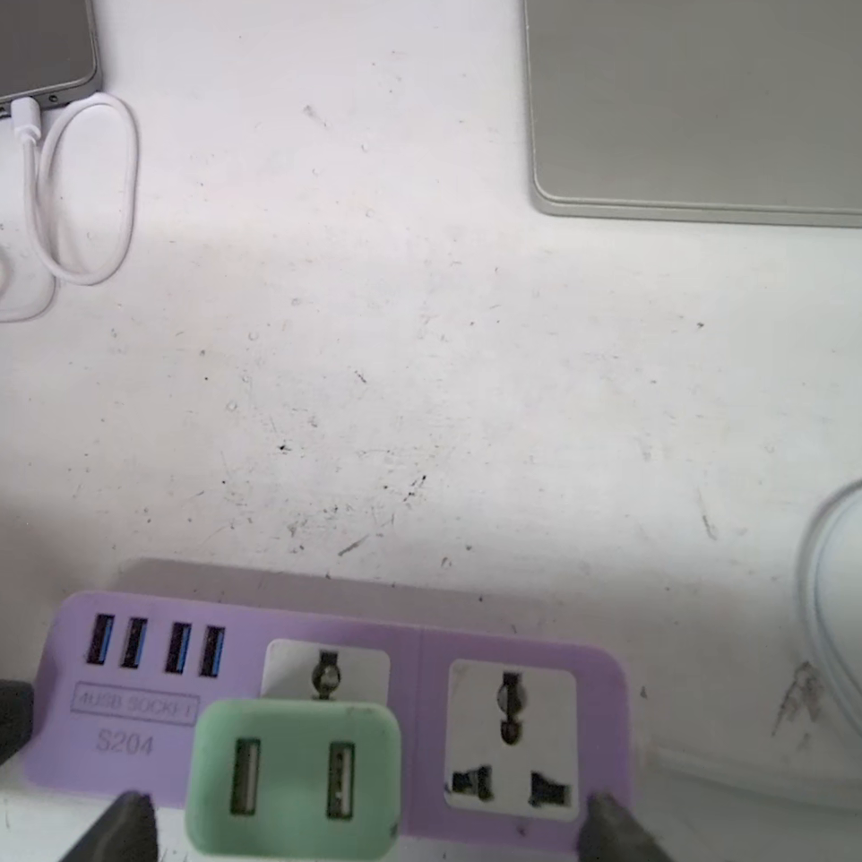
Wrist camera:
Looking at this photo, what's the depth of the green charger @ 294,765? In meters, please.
The z-distance from the camera to the green charger @ 294,765 is 0.117 m.

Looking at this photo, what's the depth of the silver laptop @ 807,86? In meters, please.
The z-distance from the camera to the silver laptop @ 807,86 is 0.259 m.

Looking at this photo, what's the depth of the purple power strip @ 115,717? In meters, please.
The z-distance from the camera to the purple power strip @ 115,717 is 0.157 m.

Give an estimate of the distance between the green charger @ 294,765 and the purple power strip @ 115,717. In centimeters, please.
In the real scene, the green charger @ 294,765 and the purple power strip @ 115,717 are separated by 6.5 cm, point to point.

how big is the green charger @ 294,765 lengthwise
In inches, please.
The physical length of the green charger @ 294,765 comes to roughly 1.6 in.

